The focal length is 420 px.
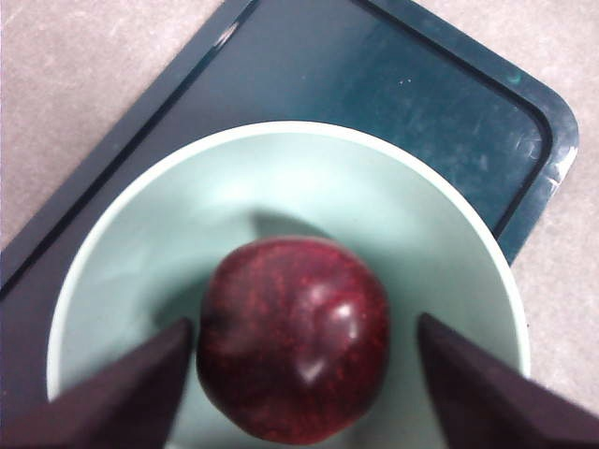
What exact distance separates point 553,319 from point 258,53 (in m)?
0.166

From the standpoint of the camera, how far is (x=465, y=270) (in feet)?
0.402

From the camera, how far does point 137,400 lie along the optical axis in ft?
0.295

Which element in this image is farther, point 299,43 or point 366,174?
point 299,43

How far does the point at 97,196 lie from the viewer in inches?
6.83

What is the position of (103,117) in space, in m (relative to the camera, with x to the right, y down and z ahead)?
(-0.087, -0.046, 0.183)

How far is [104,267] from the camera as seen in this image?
121 mm

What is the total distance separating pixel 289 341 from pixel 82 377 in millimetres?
57

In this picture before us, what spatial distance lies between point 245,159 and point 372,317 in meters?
0.063

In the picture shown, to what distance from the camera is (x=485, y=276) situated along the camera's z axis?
0.117 meters

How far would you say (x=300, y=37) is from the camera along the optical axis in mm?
192

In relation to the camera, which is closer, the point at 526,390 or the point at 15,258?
the point at 526,390

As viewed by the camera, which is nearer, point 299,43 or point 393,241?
point 393,241

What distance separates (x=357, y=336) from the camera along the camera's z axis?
0.356 ft

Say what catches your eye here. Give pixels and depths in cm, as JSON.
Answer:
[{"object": "plum", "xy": [295, 373], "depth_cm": 10.3}, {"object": "pale green bowl", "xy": [282, 188], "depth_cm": 15.0}, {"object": "dark tray", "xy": [375, 75], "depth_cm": 18.9}]

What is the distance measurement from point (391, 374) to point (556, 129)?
0.406 feet

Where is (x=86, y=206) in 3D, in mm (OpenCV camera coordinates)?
(-89, -8, 173)

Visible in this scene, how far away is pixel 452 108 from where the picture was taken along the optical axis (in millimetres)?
186
